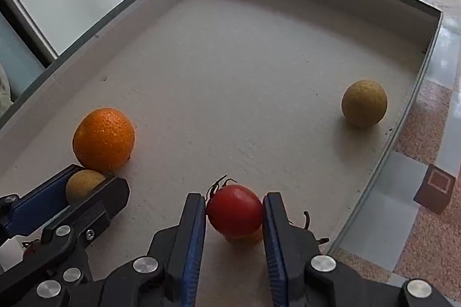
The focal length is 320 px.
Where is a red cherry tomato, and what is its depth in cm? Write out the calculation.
Pixel: (235, 210)
Opposite edges: (217, 230), (254, 193)
Apparent size = sqrt((254 - 217)^2 + (230 - 193)^2) = 52 px
Real size ≈ 2.0 cm
Distance from the camera = focal length * real size / apparent size = 320 * 2.0 / 52 = 12.3 cm
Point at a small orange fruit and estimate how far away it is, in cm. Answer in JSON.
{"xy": [104, 137], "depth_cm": 16.0}
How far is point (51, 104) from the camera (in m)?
0.21
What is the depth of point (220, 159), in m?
0.18
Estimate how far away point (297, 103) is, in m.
0.19
